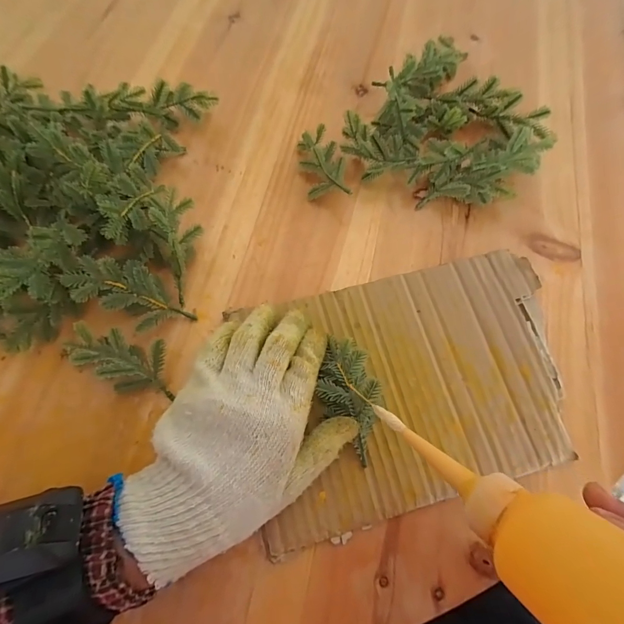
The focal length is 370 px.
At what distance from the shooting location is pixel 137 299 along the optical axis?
279 mm

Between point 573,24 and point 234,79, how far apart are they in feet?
1.457

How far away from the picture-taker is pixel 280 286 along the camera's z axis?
1.016 feet

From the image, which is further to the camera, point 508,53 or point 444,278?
point 508,53

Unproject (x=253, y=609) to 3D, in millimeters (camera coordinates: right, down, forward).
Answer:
(-36, 184, 227)

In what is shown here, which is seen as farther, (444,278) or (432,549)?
(444,278)

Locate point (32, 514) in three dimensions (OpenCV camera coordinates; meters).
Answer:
(-0.119, 0.086, 0.156)

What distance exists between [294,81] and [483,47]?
0.803ft

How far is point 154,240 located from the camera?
0.305 metres

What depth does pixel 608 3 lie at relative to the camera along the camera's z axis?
1.616ft

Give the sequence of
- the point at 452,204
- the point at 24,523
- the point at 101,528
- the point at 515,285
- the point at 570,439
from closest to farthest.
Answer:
the point at 24,523, the point at 101,528, the point at 570,439, the point at 515,285, the point at 452,204

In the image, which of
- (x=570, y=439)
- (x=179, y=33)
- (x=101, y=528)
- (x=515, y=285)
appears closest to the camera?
(x=101, y=528)

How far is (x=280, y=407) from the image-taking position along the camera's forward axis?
0.225m

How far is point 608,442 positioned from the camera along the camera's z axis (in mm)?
272

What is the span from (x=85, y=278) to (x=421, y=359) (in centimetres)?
25.8

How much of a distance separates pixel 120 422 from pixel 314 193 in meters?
0.245

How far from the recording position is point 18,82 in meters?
0.356

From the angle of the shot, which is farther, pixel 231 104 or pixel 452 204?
pixel 231 104

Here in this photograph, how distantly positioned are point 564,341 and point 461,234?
0.124 metres

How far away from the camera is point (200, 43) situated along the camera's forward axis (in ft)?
1.398

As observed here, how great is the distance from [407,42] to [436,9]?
89 mm

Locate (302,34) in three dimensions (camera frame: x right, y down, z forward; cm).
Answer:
(-1.1, -33.0, 43.6)

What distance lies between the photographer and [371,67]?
1.375ft
